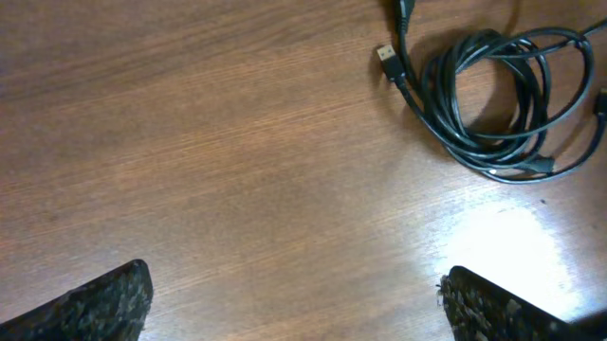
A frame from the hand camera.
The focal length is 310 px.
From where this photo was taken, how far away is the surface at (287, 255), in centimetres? 26 centimetres
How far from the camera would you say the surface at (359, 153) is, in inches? 10 inches
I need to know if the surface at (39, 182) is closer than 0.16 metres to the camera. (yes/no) no
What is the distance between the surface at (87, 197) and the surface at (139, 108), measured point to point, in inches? 3 inches
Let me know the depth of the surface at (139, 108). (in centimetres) 25 centimetres
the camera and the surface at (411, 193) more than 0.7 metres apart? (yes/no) no
